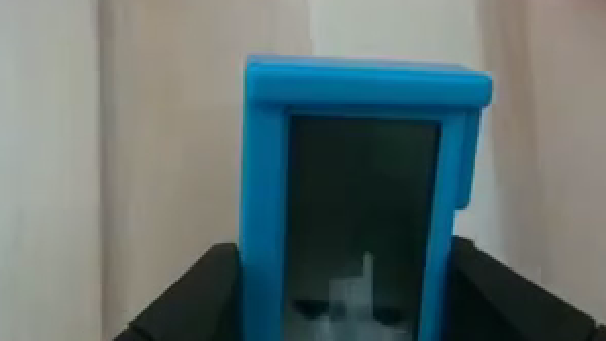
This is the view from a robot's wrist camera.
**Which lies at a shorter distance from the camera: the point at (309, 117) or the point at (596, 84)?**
the point at (309, 117)

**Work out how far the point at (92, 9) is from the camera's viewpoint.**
roughly 15.8 centimetres

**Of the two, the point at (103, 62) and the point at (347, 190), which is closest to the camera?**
the point at (347, 190)

